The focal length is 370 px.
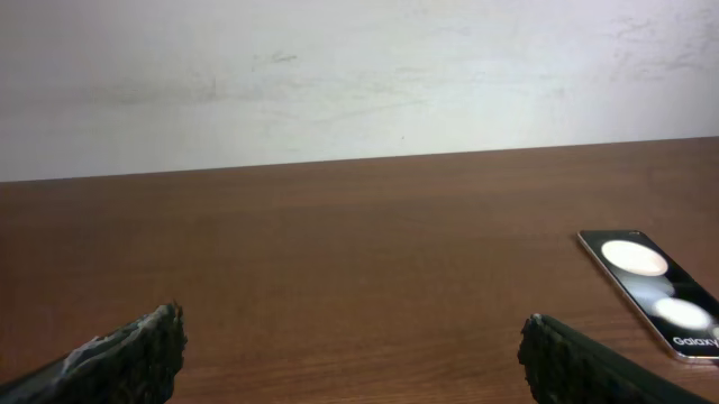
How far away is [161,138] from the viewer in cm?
57.4

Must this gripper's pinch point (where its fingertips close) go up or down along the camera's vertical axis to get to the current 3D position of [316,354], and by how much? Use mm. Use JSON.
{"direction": "down", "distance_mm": 88}

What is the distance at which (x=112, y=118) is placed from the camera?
552 mm

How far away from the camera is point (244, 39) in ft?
1.71

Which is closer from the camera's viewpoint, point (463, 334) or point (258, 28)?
point (463, 334)

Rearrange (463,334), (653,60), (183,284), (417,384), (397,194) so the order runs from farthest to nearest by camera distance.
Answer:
(653,60), (397,194), (183,284), (463,334), (417,384)

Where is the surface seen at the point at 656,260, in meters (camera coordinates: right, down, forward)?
(0.301, 0.060, 0.366)

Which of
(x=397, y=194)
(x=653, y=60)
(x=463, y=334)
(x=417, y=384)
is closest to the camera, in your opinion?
(x=417, y=384)

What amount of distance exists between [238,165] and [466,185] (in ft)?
1.21

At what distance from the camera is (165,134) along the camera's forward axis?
22.52 inches

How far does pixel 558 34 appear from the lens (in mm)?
559

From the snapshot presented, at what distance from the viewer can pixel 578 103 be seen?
0.62 meters

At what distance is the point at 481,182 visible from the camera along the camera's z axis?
1.772 feet

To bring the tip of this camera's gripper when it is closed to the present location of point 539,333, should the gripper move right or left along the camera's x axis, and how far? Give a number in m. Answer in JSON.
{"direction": "right", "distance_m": 0.047}

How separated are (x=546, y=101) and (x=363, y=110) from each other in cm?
30.9

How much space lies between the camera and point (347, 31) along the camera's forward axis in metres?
0.53

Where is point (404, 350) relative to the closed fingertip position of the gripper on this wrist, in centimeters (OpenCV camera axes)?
(3.7, 8.5, 19.6)

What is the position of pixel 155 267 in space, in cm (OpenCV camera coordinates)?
(-22.1, 7.0, 39.0)

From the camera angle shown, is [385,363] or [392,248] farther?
[392,248]

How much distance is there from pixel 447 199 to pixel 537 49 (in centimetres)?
29.1

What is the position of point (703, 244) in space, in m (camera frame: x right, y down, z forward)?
(0.378, 0.046, 0.397)

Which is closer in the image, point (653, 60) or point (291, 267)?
point (291, 267)

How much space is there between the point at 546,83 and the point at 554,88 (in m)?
0.02

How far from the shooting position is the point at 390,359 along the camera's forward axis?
11.21 inches

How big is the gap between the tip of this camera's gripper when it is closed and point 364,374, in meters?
0.20

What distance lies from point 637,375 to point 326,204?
44.5 centimetres

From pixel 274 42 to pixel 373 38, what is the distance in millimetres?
144
